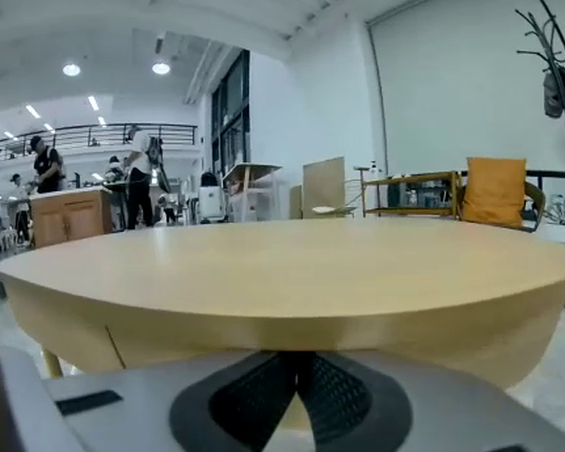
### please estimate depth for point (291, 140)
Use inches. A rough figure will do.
Looks like 102 inches.

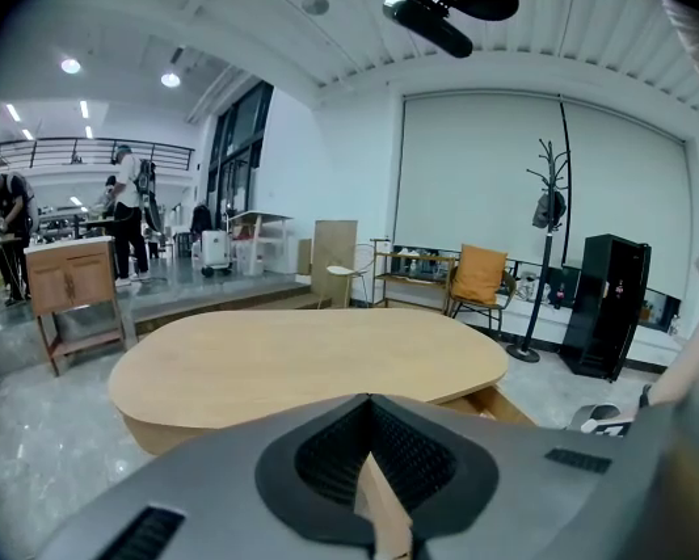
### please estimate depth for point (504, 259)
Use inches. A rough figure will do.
Looks like 55 inches.

